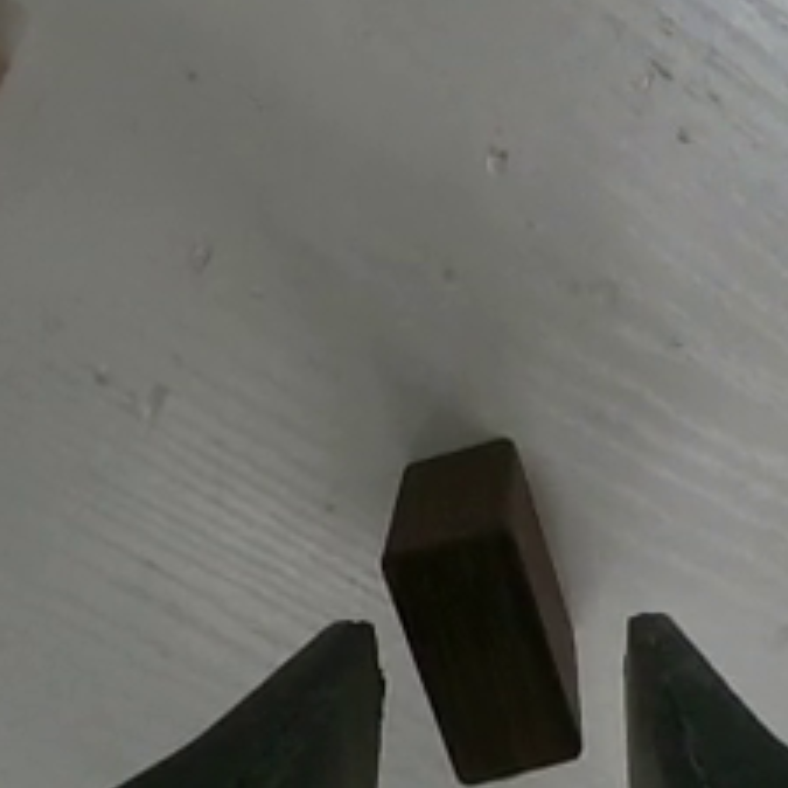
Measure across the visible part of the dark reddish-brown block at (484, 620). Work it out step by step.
Real span ≈ 3.8 cm
Opposite edges: (435, 461), (530, 769)
Apparent span = √((530 - 435)² + (769 - 461)²) = 322 px
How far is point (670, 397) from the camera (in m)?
0.170
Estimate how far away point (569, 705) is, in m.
0.153
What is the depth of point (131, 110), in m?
0.157
